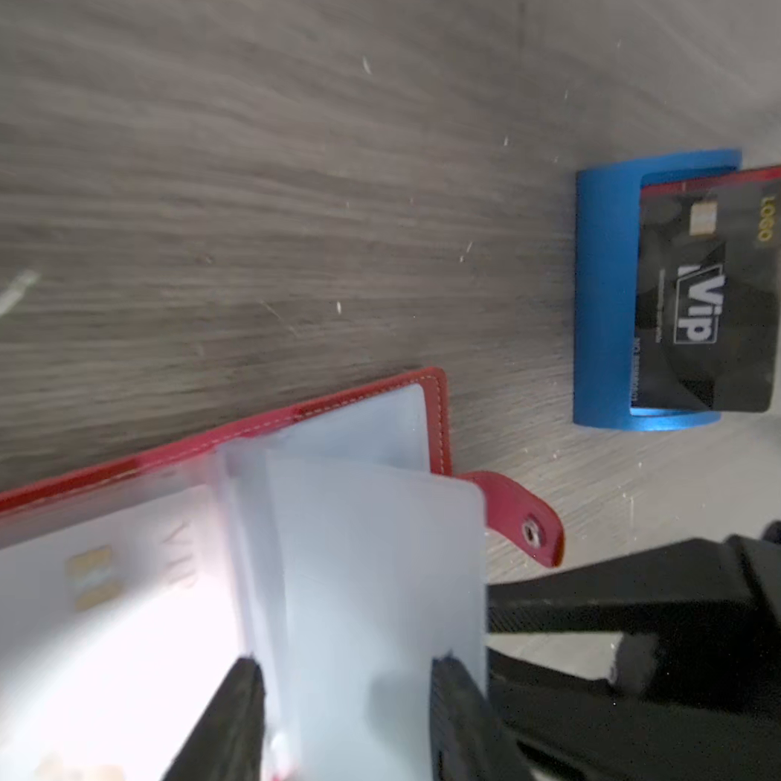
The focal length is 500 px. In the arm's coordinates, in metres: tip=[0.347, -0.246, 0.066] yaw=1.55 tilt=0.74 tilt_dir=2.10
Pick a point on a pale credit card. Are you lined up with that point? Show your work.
Pale credit card: pixel (90, 611)
Going straight down, the gripper lands at: (234, 613)
Offset right in the picture ≈ -0.032 m
Offset up in the picture ≈ 0.009 m
Picture right, in the arm's axes = (cos(yaw), sin(yaw)) = (cos(1.55), sin(1.55)) = (0.021, 1.000)
Picture up, in the arm's axes = (-sin(yaw), cos(yaw)) = (-1.000, 0.021)
Move = offset right · picture right + offset up · picture up = -0.032 · (0.021, 1.000) + 0.009 · (-1.000, 0.021) = (-0.010, -0.032) m
New position = tip + move = (0.347, -0.246) + (-0.010, -0.032) = (0.337, -0.278) m
Distance to move = √((-0.010)² + (-0.032)²) = 0.034 m
Lined up (within 0.02 m)? 0.034 ≥ 0.02, so no
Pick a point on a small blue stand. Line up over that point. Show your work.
Small blue stand: pixel (606, 290)
Going straight down, the gripper lands at: (234, 613)
Offset right in the picture ≈ 0.168 m
Offset up in the picture ≈ 0.086 m
Picture right, in the arm's axes = (cos(yaw), sin(yaw)) = (cos(1.55), sin(1.55)) = (0.021, 1.000)
Picture up, in the arm's axes = (-sin(yaw), cos(yaw)) = (-1.000, 0.021)
Move = offset right · picture right + offset up · picture up = 0.168 · (0.021, 1.000) + 0.086 · (-1.000, 0.021) = (-0.082, 0.170) m
New position = tip + move = (0.347, -0.246) + (-0.082, 0.170) = (0.265, -0.076) m
Distance to move = √((-0.082)² + 0.170²) = 0.189 m
Lined up before the move (within 0.02 m)? 0.189 ≥ 0.02, so no
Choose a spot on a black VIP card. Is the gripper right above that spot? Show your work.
Black VIP card: pixel (708, 306)
Going straight down, the gripper lands at: (234, 613)
Offset right in the picture ≈ 0.190 m
Offset up in the picture ≈ 0.079 m
Picture right, in the arm's axes = (cos(yaw), sin(yaw)) = (cos(1.55), sin(1.55)) = (0.021, 1.000)
Picture up, in the arm's axes = (-sin(yaw), cos(yaw)) = (-1.000, 0.021)
Move = offset right · picture right + offset up · picture up = 0.190 · (0.021, 1.000) + 0.079 · (-1.000, 0.021) = (-0.075, 0.192) m
New position = tip + move = (0.347, -0.246) + (-0.075, 0.192) = (0.272, -0.054) m
Distance to move = √((-0.075)² + 0.192²) = 0.206 m
Lined up (within 0.02 m)? 0.206 ≥ 0.02, so no
